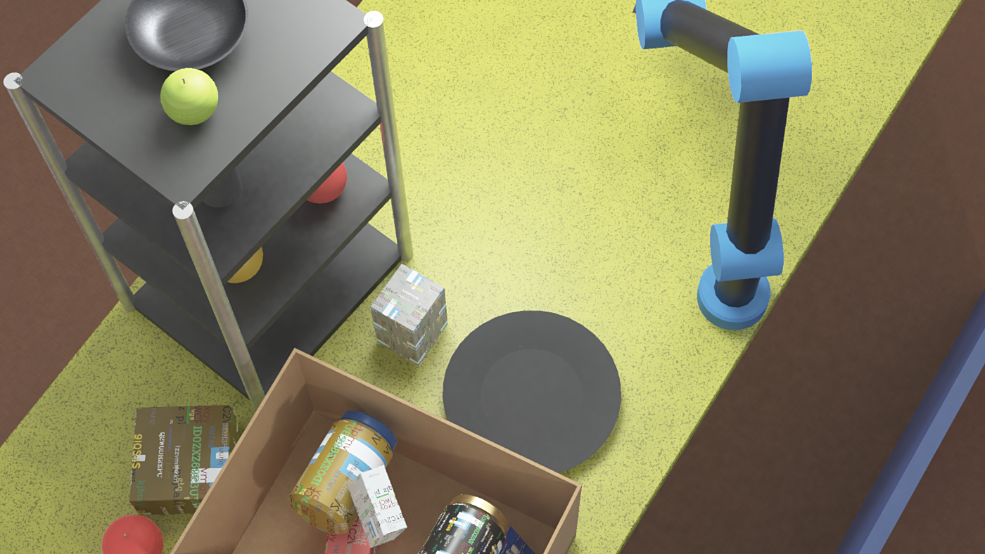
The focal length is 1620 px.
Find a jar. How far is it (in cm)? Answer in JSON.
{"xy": [339, 469], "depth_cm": 200.7}
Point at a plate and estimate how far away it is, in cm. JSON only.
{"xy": [535, 387], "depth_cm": 223.8}
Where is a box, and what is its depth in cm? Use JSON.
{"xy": [377, 506], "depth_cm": 192.7}
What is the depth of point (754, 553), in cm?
309.2
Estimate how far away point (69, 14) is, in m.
3.64
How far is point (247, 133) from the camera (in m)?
1.73
